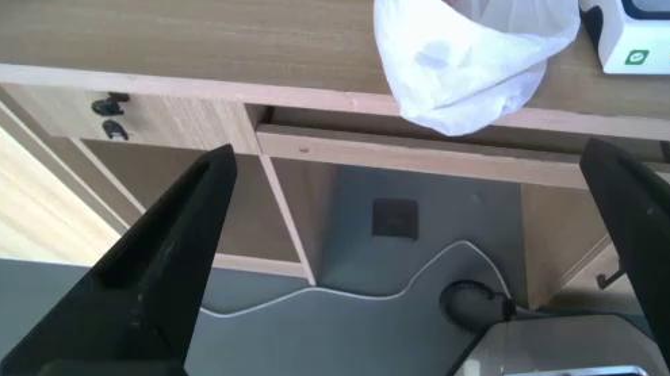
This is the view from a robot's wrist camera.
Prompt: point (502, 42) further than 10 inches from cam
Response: yes

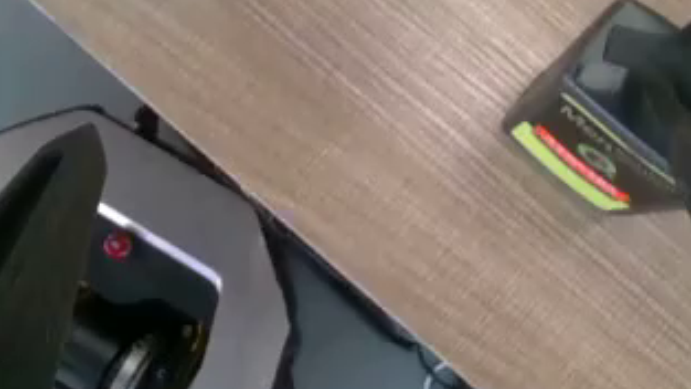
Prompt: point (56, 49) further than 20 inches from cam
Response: yes

